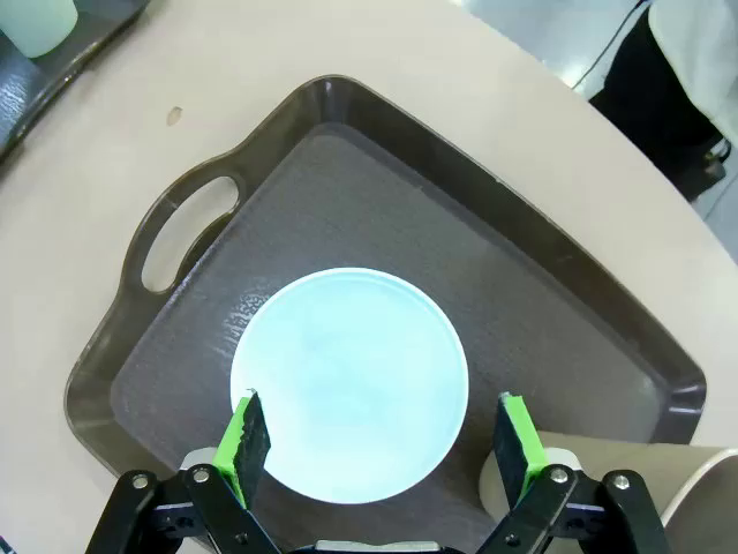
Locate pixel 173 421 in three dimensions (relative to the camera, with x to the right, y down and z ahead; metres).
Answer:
(-0.120, 0.081, 0.222)

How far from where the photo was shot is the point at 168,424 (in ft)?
0.726

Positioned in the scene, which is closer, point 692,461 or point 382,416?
point 692,461

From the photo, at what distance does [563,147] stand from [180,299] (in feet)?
0.969

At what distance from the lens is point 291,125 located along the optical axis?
0.249 m

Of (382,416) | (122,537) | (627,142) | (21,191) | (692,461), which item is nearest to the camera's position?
(122,537)

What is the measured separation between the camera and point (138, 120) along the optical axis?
252 millimetres

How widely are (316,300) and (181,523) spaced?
0.394 feet

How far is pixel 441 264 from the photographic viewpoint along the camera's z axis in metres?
0.259

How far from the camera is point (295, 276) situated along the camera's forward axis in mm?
246

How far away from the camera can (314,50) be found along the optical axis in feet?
0.909

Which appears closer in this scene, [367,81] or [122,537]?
[122,537]

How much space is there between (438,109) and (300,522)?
0.955 ft

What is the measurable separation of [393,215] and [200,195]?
122 millimetres

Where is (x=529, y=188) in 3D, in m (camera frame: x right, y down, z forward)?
(0.111, -0.070, 0.281)

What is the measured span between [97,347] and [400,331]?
0.176 m

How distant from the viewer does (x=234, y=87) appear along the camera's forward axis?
0.867ft

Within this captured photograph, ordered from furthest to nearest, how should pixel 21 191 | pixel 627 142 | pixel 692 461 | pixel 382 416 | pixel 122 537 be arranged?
pixel 627 142 > pixel 21 191 > pixel 382 416 > pixel 692 461 > pixel 122 537

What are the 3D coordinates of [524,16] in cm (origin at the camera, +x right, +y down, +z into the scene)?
(55.7, -100.5, 126.3)

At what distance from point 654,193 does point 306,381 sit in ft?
1.058

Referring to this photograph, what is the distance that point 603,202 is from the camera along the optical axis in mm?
291

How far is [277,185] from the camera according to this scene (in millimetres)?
252

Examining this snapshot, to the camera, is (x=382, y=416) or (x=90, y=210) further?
(x=90, y=210)
